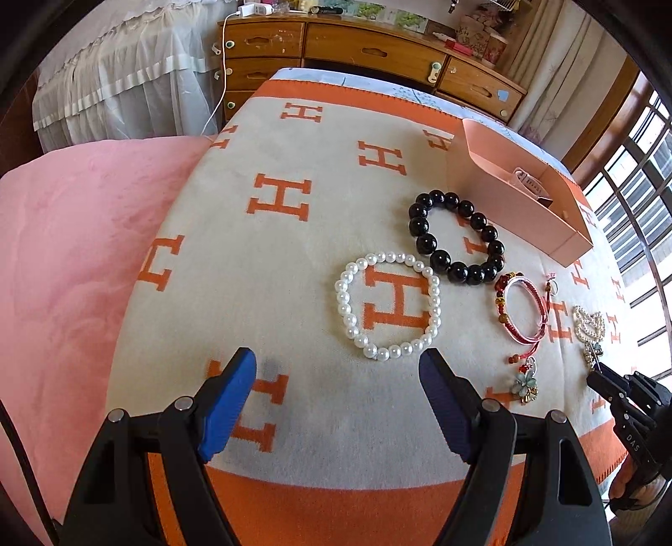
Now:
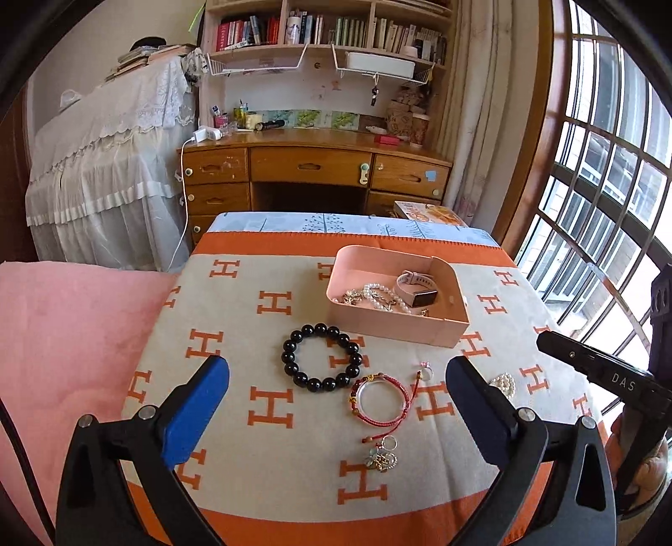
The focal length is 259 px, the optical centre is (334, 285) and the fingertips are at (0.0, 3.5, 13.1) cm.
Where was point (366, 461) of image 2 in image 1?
[518, 388]
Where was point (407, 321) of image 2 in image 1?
[546, 218]
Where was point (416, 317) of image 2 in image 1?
[556, 217]
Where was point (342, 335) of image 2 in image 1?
[478, 215]
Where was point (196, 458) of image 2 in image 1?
[269, 393]
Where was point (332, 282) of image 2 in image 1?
[468, 147]
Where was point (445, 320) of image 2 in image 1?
[576, 231]
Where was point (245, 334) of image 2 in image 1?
[346, 187]
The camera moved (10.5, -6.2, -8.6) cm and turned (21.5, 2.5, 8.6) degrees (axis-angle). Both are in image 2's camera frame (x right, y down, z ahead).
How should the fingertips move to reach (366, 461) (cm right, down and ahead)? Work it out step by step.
Same point in image 1: (518, 388)
Lens distortion: too large to triangulate
Estimated depth: about 20.1 cm
Right of the camera: about 3.0 cm
Down from the camera: about 16.6 cm
From the fingertips = (right, down, depth) - fingertips = (3.0, 16.6, 20.1) - (0.0, 3.5, 13.1) = (3.0, 13.1, 7.0) cm
Between the fingers? no
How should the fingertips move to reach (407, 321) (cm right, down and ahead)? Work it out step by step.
Same point in image 1: (546, 218)
Lens distortion: too large to triangulate
Estimated depth: about 29.0 cm
Right of the camera: about 8.4 cm
Down from the camera: about 4.2 cm
From the fingertips = (right, down, depth) - fingertips = (8.4, 4.2, 29.0) - (0.0, 3.5, 13.1) = (8.4, 0.7, 15.9) cm
Between the fingers? no
